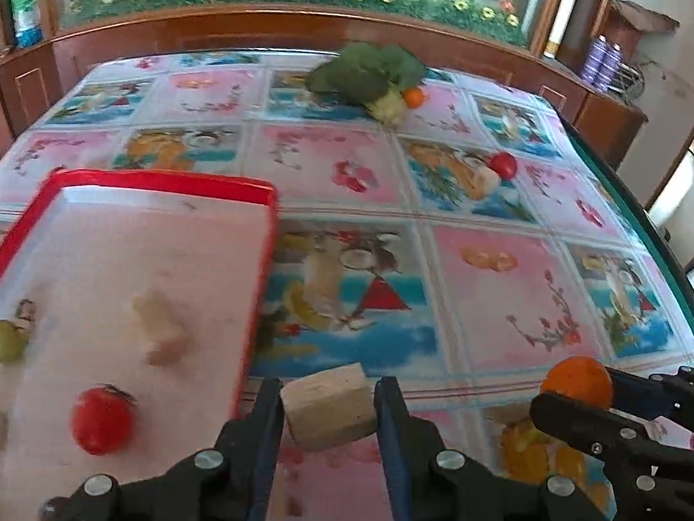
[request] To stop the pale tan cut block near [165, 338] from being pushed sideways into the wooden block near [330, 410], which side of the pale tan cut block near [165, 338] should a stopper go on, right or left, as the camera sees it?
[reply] right
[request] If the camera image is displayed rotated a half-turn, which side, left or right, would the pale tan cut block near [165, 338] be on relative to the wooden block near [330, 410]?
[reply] right
